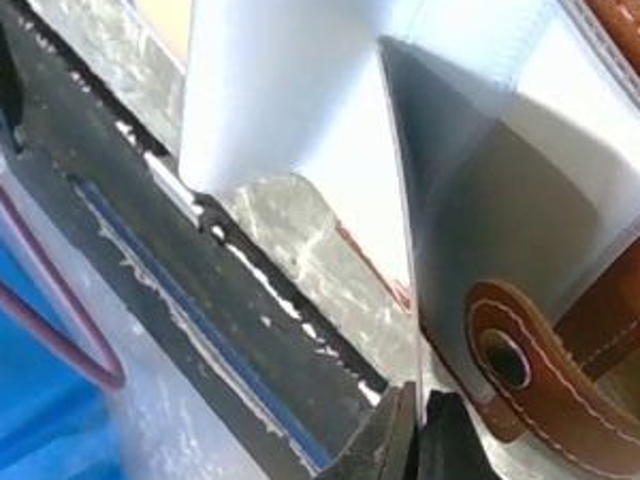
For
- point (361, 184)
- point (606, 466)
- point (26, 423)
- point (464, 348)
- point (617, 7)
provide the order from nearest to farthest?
1. point (617, 7)
2. point (606, 466)
3. point (464, 348)
4. point (361, 184)
5. point (26, 423)

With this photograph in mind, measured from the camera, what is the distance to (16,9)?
0.334 metres

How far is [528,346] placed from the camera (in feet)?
0.391

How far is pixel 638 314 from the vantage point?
4.68 inches

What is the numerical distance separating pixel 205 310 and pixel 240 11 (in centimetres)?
19.2

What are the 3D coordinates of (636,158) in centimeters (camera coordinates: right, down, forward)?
(3.7, -1.0, 10.4)

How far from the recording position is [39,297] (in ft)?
1.944

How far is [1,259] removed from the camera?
59.8 cm

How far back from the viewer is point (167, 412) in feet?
1.476

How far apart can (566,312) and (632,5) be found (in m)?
0.049

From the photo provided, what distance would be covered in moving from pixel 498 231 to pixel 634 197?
0.097 ft

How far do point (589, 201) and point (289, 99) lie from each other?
5.9cm

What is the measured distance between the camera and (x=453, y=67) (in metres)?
0.128

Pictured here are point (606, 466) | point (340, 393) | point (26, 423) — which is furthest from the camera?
point (26, 423)

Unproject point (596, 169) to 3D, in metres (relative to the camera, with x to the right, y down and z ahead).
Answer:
(0.034, -0.009, 0.111)

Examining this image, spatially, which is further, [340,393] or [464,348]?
[340,393]

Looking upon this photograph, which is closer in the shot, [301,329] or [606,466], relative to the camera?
[606,466]

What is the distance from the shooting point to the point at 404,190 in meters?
0.141

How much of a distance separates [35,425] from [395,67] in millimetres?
476

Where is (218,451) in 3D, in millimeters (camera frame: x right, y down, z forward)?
(-41, 89, 394)

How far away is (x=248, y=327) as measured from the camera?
0.950 feet

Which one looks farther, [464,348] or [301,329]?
[301,329]
